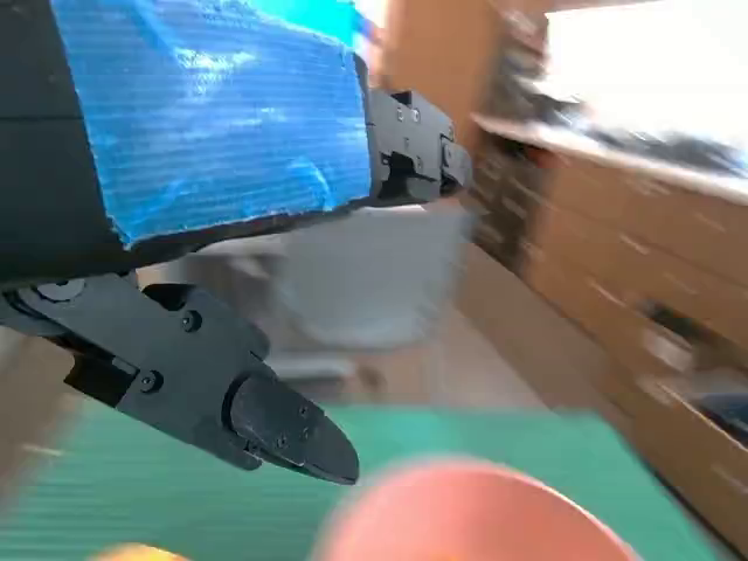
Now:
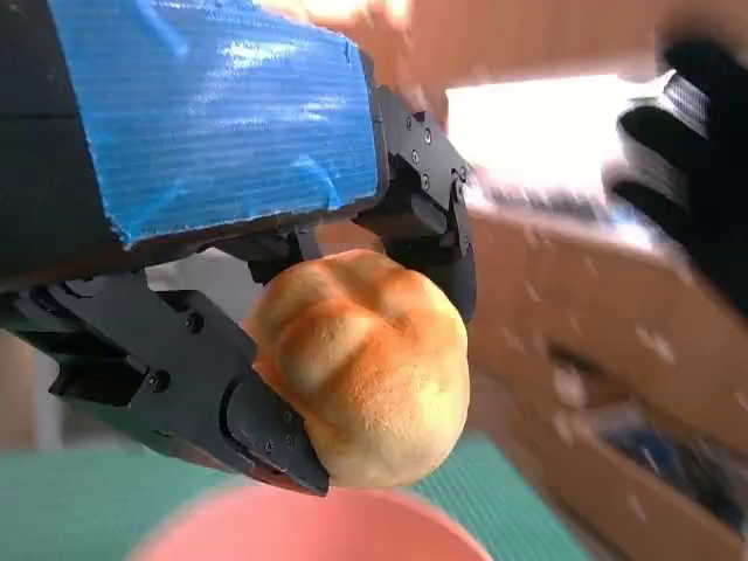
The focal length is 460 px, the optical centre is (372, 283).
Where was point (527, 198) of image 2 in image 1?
[644, 143]
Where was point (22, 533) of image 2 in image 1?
[226, 472]
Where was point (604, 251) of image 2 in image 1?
[734, 208]
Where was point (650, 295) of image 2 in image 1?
out of view
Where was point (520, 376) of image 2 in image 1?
[617, 335]
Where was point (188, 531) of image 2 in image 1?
[388, 505]
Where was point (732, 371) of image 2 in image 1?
out of view
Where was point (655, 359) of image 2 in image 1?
out of view
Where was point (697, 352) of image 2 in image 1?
out of view
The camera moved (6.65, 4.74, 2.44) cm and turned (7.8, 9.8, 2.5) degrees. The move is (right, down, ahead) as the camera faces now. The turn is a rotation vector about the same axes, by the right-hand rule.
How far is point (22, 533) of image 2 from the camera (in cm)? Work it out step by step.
In image 1: (226, 472)
Lens distortion: small
With the camera's turn undone = (226, 472) rotated by (-7.8, -9.8, -2.5) degrees = (130, 578)
Disparity in x = 130 - 22 = 108 px
Pixels from centre = 130 - 372 = -242 px
Depth = (focal length * move right - pixels from centre * move ahead) / disparity = (460 * 6.65 - (-242) * 2.44) / 108 = (3059 - (-590.48)) / 108 = 3649.48 / 108 = 33.8 cm
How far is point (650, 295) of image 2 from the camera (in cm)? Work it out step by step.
In image 1: out of view, so can't triangulate
Depth: about 170.5 cm
